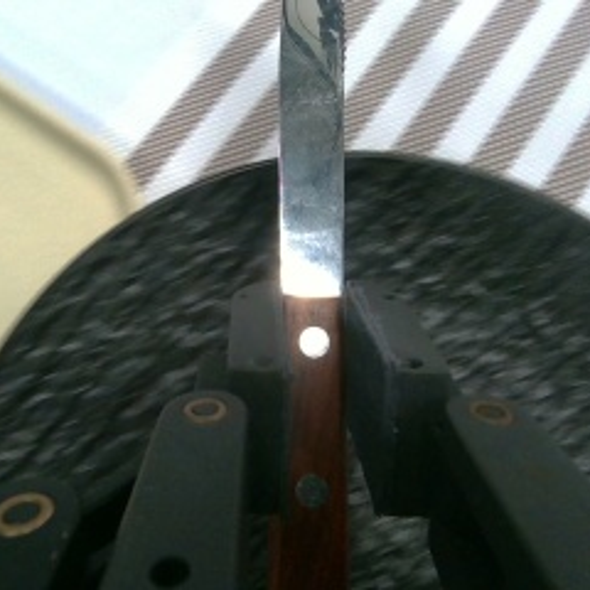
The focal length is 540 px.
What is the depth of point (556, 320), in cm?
13.8
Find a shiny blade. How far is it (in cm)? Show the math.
Pixel: (301, 116)
Edge pixels: (281, 148), (342, 148)
Size in the image = 342 - 281 = 61 px
Actual size: about 1.1 cm
Distance from the camera = focal length * actual size / size in the image = 540 * 1.1 / 61 = 9.7 cm
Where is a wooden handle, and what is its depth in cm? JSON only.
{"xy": [308, 529], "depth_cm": 8.7}
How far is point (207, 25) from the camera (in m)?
0.185
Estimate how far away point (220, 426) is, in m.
0.065
